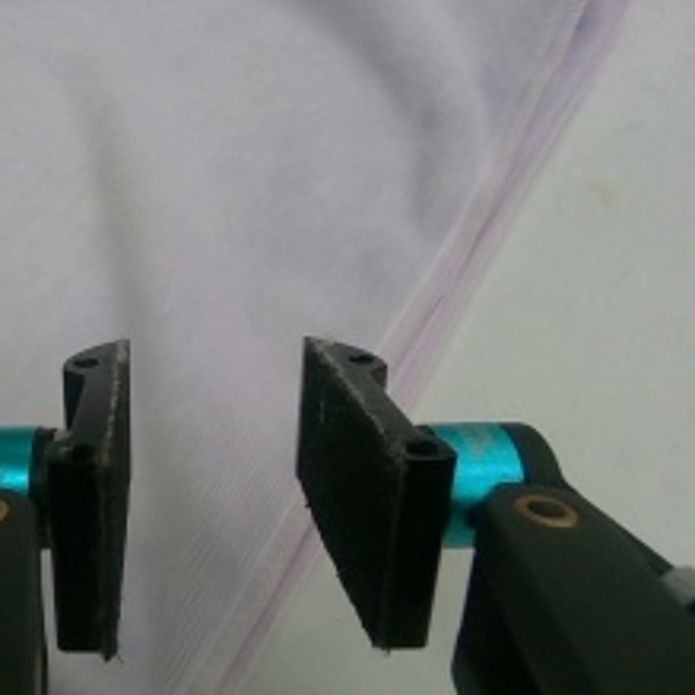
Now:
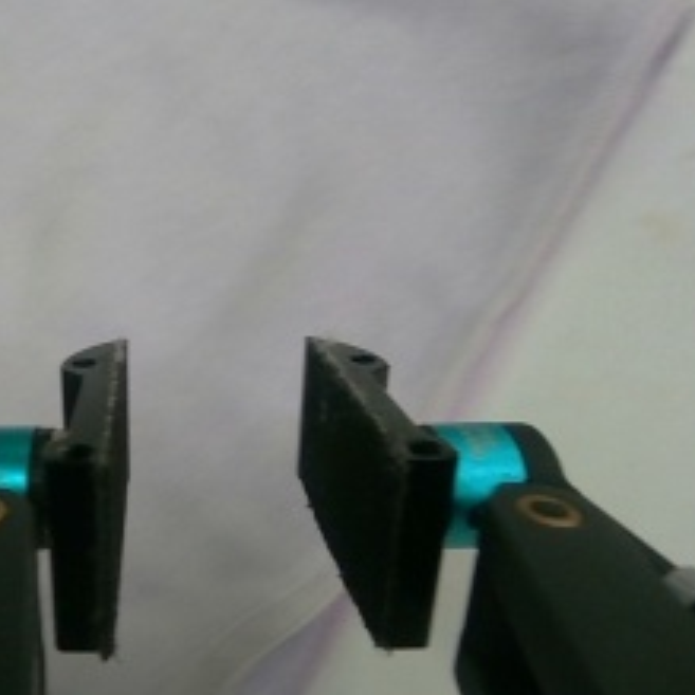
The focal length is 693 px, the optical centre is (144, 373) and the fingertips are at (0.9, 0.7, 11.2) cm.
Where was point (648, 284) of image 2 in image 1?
[592, 244]
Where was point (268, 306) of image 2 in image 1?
[250, 300]
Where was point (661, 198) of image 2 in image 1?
[604, 166]
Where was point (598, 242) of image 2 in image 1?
[546, 209]
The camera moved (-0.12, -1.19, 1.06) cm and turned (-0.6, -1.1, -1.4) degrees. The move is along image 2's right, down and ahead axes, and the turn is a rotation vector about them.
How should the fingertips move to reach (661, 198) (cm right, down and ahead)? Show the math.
In image 1: (604, 166)
Lens distortion: small
Corrected for the turn = (604, 166) rotated by (0.6, 1.1, 1.4) degrees = (630, 167)
Shift in x = 630 - 661 = -31 px
Pixels from centre = 630 - 144 = 486 px
Depth = (focal length * move right - pixels from centre * move ahead) / shift = (693 * (-0.12) - 486 * 1.06) / (-31) = (-83.16 - 515.16) / (-31) = -598.32 / (-31) = 19.3 cm
Right of the camera: about 14.6 cm
Down from the camera: about -4.9 cm
Offset = (right, down, depth) - fingertips = (14.6, -4.9, 19.3) - (0.9, 0.7, 11.2) = (13.7, -5.6, 8.1) cm
Would closing now pinch that exact spot? no
